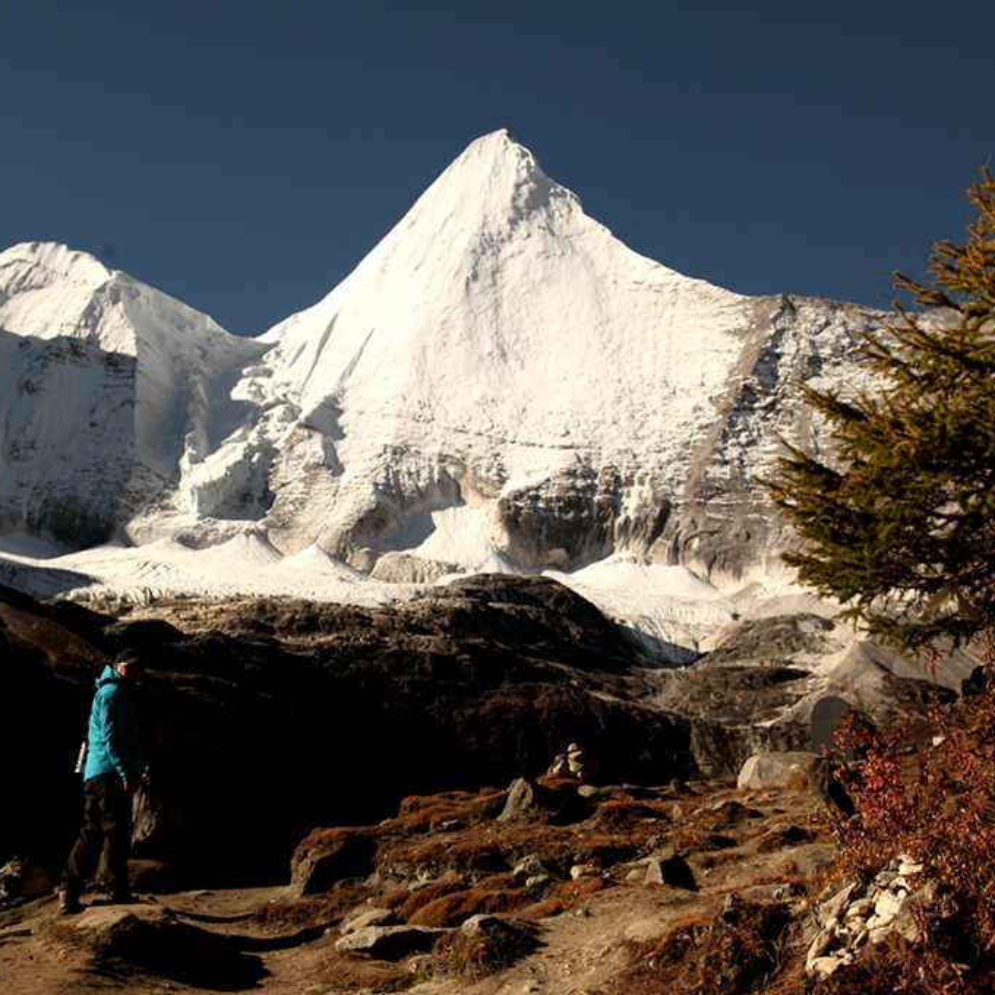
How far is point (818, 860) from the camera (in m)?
9.047
